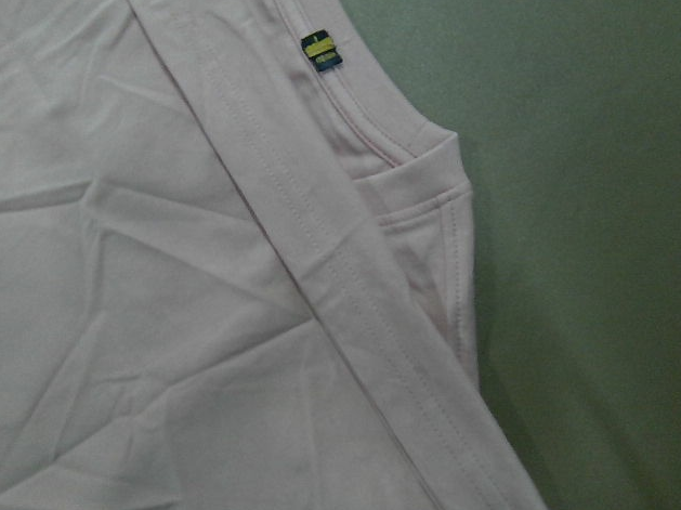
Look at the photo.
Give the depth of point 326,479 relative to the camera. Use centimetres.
18.1 cm
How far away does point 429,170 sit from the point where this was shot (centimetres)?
18.8 cm
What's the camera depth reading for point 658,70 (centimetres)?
18.9 cm
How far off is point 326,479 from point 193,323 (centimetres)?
7.6 cm
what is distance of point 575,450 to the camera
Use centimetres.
17.6 cm
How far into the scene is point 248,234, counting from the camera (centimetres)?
19.4 cm
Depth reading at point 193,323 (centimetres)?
19.2 cm
